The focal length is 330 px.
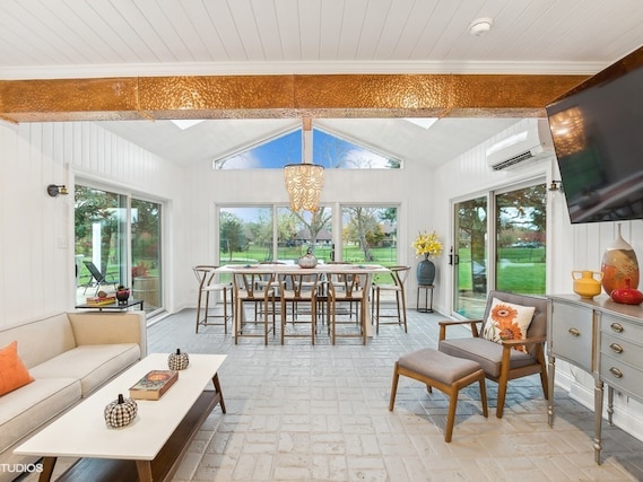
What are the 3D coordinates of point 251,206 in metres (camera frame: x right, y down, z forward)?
(-1.33, -0.66, 6.13)

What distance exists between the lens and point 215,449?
6.67 feet

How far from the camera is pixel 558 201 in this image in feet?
10.2

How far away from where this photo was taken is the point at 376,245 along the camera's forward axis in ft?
20.2

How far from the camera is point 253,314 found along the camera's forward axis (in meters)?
5.54

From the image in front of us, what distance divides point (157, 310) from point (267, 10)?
4798 mm

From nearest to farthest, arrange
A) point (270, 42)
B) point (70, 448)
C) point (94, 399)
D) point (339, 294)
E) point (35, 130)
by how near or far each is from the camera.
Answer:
point (70, 448) < point (94, 399) < point (270, 42) < point (35, 130) < point (339, 294)

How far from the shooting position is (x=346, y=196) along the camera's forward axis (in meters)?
6.06

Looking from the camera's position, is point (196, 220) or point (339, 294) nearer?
point (339, 294)

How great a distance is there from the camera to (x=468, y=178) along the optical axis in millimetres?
4790

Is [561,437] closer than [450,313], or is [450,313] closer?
[561,437]

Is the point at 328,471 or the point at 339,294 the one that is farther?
the point at 339,294

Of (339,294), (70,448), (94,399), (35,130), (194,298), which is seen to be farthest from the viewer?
(194,298)

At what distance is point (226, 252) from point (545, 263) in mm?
4874

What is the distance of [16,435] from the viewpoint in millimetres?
1611

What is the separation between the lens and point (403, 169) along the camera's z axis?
6.06m

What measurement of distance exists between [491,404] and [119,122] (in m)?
4.70

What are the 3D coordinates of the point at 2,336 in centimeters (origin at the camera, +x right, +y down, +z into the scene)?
(-222, 67, 218)

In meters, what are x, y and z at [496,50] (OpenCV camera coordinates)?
(1.21, -1.33, 2.34)

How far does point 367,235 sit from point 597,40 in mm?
4222

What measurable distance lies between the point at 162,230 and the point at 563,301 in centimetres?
541

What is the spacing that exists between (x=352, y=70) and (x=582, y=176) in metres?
1.74

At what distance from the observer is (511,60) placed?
2.49 metres
